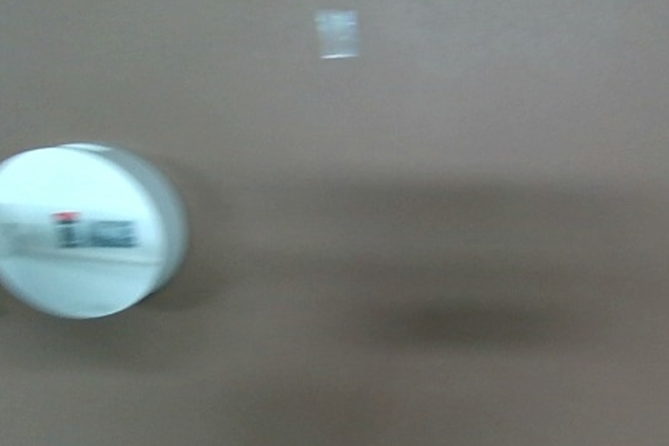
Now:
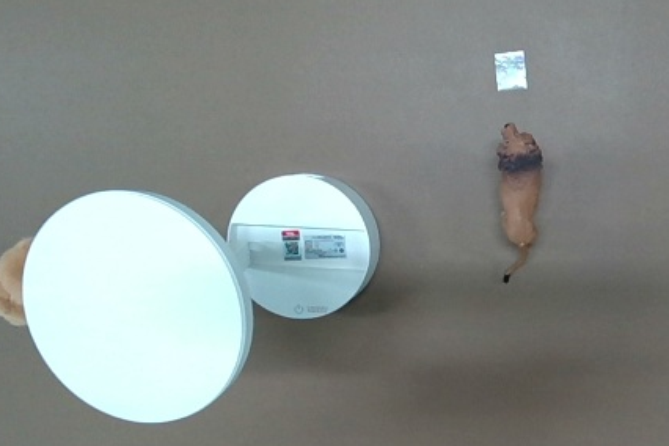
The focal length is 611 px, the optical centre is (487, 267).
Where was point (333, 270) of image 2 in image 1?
[119, 262]
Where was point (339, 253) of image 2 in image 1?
[127, 242]
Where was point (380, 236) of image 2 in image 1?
[186, 220]
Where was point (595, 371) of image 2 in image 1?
[434, 380]
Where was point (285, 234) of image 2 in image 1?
[57, 217]
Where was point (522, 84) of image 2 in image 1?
[351, 51]
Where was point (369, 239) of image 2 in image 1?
[166, 227]
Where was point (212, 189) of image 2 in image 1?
out of view
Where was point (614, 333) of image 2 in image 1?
[456, 341]
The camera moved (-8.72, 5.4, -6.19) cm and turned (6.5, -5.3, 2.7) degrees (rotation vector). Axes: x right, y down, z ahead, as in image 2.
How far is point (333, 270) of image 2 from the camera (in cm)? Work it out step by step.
Match in image 1: (119, 262)
Lens distortion: small
With the camera's turn undone = (119, 262) rotated by (-6.5, 5.3, -2.7) degrees = (192, 345)
Shift in x = 192 - 333 = -141 px
Pixels from centre = 192 - 487 = -295 px
Depth = (focal length * move right - pixels from centre * move ahead) / shift = (611 * (-8.72) - (-295) * (-6.19)) / (-141) = (-5327.92 - 1826.05) / (-141) = -7153.97 / (-141) = 50.7 cm
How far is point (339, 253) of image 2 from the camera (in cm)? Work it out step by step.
Match in image 1: (127, 242)
Lens distortion: small
With the camera's turn undone = (127, 242) rotated by (-6.5, 5.3, -2.7) degrees = (199, 326)
Shift in x = 199 - 339 = -140 px
Pixels from centre = 199 - 487 = -288 px
Depth = (focal length * move right - pixels from centre * move ahead) / shift = (611 * (-8.72) - (-288) * (-6.19)) / (-140) = (-5327.92 - 1782.72) / (-140) = -7110.64 / (-140) = 50.8 cm
